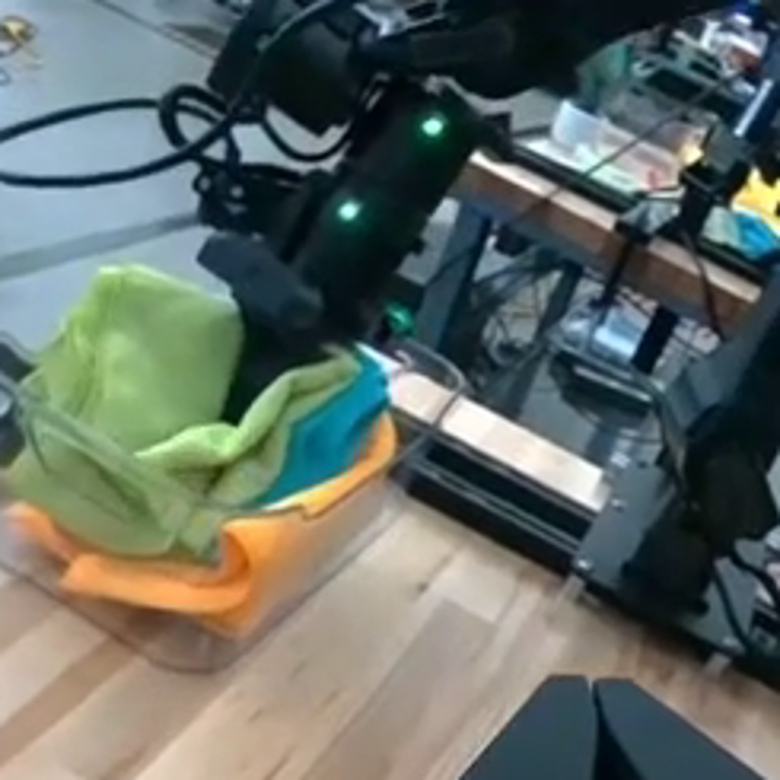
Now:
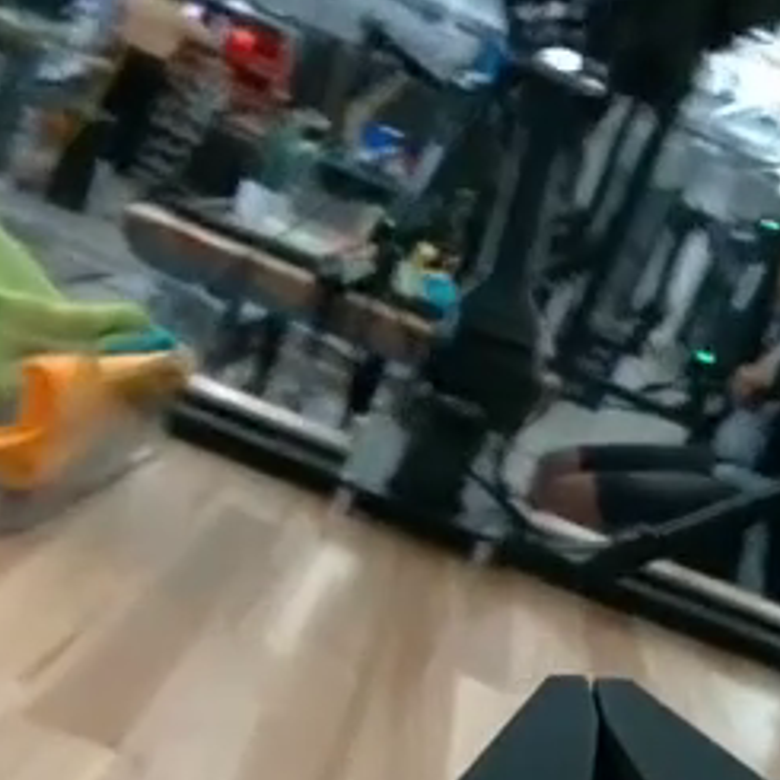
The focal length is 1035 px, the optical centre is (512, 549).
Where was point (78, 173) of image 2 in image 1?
hidden
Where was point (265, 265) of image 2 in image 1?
[566, 208]
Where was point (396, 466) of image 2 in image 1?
[635, 551]
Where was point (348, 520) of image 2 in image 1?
[575, 610]
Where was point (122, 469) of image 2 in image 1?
[342, 563]
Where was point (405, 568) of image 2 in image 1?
hidden
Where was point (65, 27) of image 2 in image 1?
out of view
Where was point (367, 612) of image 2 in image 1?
hidden
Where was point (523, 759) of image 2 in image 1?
on the gripper
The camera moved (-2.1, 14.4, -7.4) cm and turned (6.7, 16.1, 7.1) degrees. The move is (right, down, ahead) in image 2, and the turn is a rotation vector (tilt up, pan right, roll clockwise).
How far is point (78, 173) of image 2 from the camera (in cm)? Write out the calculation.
Match in image 1: hidden, so can't triangulate
Estimated depth ~ 510.1 cm
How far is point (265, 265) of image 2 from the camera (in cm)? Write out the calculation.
Match in image 1: (566, 208)
Lens distortion: small
With the camera's turn undone = (566, 208) rotated by (-6.7, -16.1, -7.1) degrees = (239, 344)
Parallax in y = 344 - 265 = 79 px
Pixels from centre = 344 - 549 = -205 px
Depth = (focal length * move down - pixels from centre * move ahead) / parallax = (1035 * 14.4 - (-205) * (-7.4)) / 79 = (14904 - 1517) / 79 = 13387 / 79 = 169.5 cm
